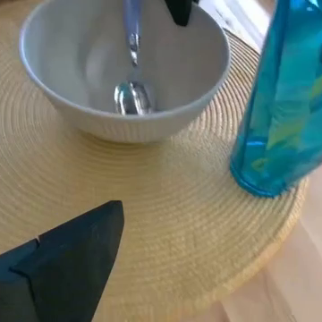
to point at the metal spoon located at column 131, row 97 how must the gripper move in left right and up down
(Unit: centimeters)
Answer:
left by 7.7 cm, up by 1.9 cm
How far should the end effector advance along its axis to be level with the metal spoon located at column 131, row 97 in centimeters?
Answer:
16.8 cm
